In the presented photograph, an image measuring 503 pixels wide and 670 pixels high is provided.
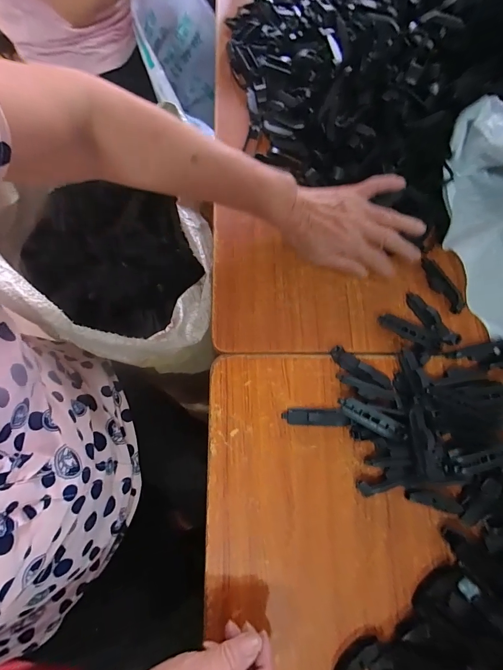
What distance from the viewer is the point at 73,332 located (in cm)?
34.4

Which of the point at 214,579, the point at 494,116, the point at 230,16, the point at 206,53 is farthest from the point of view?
the point at 206,53

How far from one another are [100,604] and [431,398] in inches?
16.97

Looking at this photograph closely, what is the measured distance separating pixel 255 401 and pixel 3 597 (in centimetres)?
25.3

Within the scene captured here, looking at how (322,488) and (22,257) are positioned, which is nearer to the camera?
(322,488)

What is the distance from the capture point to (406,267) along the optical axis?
406mm

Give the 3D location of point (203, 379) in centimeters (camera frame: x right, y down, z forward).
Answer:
(-7.6, 7.0, 53.3)

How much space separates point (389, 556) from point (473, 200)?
1.421 ft

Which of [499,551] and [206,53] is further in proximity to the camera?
[206,53]

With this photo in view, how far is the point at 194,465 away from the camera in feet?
1.621

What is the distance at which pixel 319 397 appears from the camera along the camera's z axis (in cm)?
36.4

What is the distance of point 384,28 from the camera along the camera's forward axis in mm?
400

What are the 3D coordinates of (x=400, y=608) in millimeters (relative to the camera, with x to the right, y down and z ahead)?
(140, 256, 313)

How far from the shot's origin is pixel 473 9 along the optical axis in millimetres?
375

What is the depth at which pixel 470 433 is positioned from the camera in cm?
34.0

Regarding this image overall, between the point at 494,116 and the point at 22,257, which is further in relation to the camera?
the point at 22,257

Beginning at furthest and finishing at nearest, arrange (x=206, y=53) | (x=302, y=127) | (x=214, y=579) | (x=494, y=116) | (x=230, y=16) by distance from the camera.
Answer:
(x=206, y=53) > (x=230, y=16) > (x=302, y=127) > (x=494, y=116) > (x=214, y=579)

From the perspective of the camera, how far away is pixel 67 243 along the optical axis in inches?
20.68

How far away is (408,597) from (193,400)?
0.347 m

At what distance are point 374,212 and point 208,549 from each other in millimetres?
388

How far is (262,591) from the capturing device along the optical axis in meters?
0.313

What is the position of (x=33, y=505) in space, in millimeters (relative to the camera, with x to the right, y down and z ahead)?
(-181, 141, 278)

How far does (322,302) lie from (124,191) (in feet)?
1.134
